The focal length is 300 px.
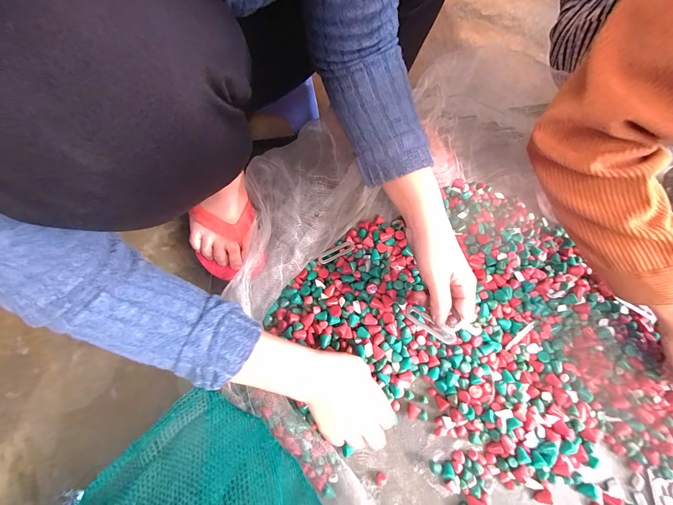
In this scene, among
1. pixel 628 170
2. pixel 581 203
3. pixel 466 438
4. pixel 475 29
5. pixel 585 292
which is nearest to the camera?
pixel 628 170

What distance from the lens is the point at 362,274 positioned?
1.345 ft

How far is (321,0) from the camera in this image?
238 mm

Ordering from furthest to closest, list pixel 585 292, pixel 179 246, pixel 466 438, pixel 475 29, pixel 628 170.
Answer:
pixel 475 29
pixel 179 246
pixel 585 292
pixel 466 438
pixel 628 170

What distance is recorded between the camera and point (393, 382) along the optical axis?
1.201 feet

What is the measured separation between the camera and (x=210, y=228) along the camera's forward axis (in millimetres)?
405

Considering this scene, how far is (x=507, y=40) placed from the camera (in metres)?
0.841

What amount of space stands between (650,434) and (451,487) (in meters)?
0.248

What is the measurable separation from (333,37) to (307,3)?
32mm

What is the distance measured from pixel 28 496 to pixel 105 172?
1.475 ft

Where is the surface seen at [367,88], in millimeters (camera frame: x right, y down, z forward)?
(30, -162, 295)

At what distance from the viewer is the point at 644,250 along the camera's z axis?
0.271 metres

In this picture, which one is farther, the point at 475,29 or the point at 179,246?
the point at 475,29

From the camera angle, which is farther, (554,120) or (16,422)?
(16,422)

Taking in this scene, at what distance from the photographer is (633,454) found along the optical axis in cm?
34.9

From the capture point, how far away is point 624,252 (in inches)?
11.03

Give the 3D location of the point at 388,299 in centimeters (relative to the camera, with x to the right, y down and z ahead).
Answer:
(6.7, 6.0, 38.3)

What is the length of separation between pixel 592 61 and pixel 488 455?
0.397 metres

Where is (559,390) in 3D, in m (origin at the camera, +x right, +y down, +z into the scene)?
(0.271, 0.167, 0.362)

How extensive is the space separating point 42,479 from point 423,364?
460 mm

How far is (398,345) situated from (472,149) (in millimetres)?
319

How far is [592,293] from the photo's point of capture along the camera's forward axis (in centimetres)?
39.0

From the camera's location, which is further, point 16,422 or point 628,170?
point 16,422
